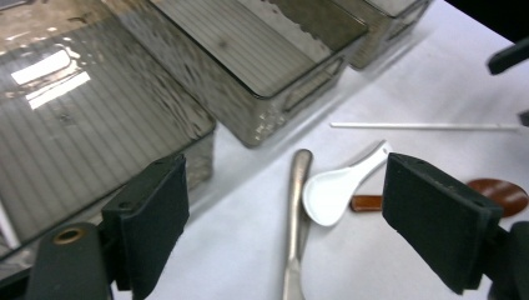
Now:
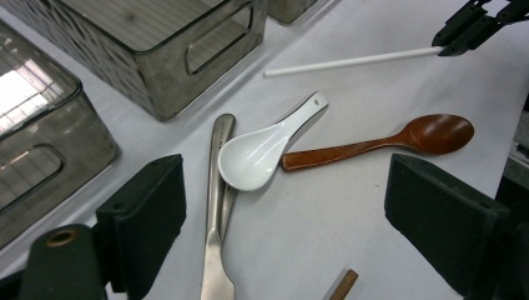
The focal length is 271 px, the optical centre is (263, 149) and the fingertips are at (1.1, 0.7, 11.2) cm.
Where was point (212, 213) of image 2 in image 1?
[291, 241]
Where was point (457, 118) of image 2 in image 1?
[515, 187]
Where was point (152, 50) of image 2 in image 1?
[272, 97]
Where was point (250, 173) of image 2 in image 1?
[325, 209]
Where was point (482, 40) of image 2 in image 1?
out of view
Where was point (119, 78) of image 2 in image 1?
[221, 105]
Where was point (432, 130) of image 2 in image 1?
[489, 194]
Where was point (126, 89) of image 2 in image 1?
[223, 115]
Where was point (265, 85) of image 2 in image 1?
[337, 126]
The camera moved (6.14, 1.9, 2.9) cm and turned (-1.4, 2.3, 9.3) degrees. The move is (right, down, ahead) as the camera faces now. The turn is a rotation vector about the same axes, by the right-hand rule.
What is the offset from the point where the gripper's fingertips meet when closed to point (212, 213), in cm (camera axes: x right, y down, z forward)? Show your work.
Same point in image 1: (291, 241)
Lens distortion: small
Corrected for the turn = (291, 241) rotated by (1.4, -2.3, -9.3) degrees = (294, 229)
Disparity in x = 294 − 212 = 82 px
Pixels from centre = 294 − 263 = 31 px
Depth = (focal length × move right − pixels from centre × move ahead) / disparity = (271 × 6.14 − 31 × 2.9) / 82 = (1663.94 − 89.9) / 82 = 1574.04 / 82 = 19.2 cm
Right of the camera = (x − centre x) × depth / focal length = (212 − 263) × 19.2 / 271 = -3.6 cm
Down from the camera = (y − centre y) × depth / focal length = (213 − 149) × 19.2 / 271 = 4.5 cm
Offset = (right, down, depth) − fingertips = (-3.6, 4.5, 19.2) − (1.1, 0.7, 11.2) = (-4.7, 3.8, 8.0) cm
Would the fingertips close on that exact spot? no
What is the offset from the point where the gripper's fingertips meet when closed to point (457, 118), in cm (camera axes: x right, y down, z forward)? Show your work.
Same point in image 1: (515, 187)
Lens distortion: small
Corrected for the turn = (515, 187) rotated by (1.4, -2.3, -9.3) degrees = (497, 140)
Disparity in x = 497 − 457 = 40 px
Pixels from centre = 497 − 263 = 234 px
Depth = (focal length × move right − pixels from centre × move ahead) / disparity = (271 × 6.14 − 234 × 2.9) / 40 = (1663.94 − 678.6) / 40 = 985.34 / 40 = 24.6 cm
Right of the camera ≈ 17.9 cm
Down from the camera ≈ -2.9 cm
Offset = (right, down, depth) − fingertips = (17.9, -2.9, 24.6) − (1.1, 0.7, 11.2) = (16.8, -3.6, 13.4) cm
Would the fingertips close on that exact spot? no
